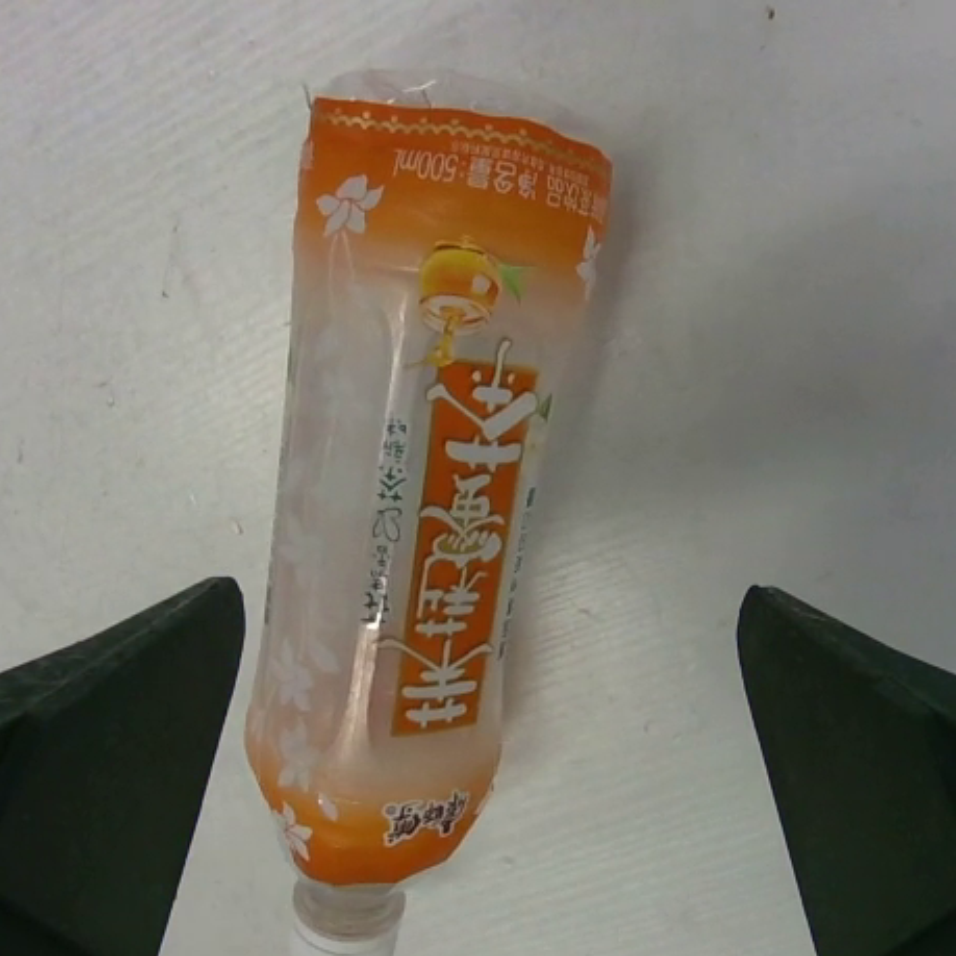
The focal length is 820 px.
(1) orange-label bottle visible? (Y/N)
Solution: Y
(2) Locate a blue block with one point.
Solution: not in frame
